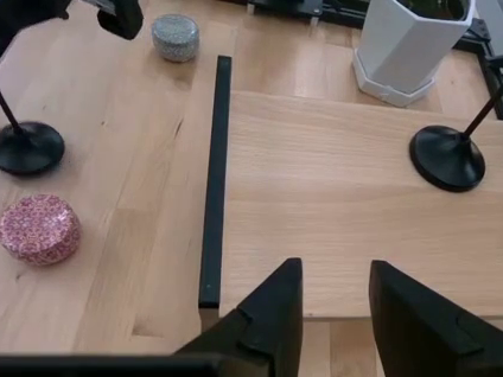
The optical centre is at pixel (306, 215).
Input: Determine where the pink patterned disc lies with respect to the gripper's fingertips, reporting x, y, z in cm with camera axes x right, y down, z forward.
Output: (-24.9, -0.8, 23.1)
